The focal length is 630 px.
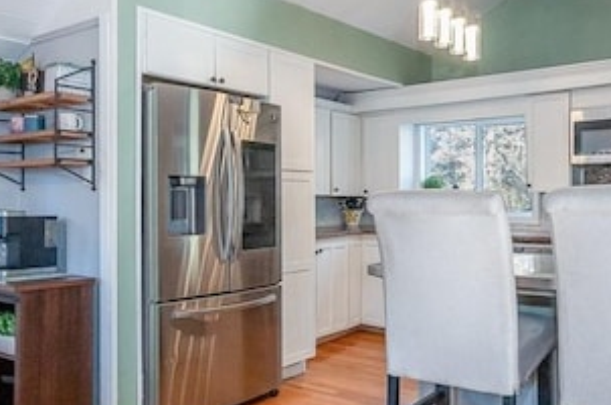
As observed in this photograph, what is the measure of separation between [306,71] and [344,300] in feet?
6.74

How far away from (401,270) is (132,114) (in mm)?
1712

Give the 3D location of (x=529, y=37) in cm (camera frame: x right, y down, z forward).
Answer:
(196, -143, 567)

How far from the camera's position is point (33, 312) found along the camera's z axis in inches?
111

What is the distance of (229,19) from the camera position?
3862 millimetres

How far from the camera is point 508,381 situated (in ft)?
6.47

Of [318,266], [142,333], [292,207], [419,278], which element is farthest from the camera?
[318,266]

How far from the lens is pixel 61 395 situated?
9.59 feet

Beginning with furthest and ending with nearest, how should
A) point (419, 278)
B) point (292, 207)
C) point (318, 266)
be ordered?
point (318, 266), point (292, 207), point (419, 278)

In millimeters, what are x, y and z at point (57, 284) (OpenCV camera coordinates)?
(-1168, 391, 2939)

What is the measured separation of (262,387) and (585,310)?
2.33 m

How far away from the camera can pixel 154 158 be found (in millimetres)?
3200

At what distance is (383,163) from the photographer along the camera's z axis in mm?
5912

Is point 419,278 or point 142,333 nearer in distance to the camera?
point 419,278

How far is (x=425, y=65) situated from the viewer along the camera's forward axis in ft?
20.4

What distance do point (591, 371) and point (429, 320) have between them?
521 millimetres

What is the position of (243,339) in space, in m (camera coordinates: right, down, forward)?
(-0.36, 0.79, 3.58)

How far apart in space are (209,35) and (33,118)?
3.55 ft

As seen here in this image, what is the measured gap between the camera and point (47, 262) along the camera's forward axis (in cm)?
328

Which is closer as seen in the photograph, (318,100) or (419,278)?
(419,278)

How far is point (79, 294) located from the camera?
303cm

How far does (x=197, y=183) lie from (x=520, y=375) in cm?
195

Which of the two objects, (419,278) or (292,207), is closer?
(419,278)
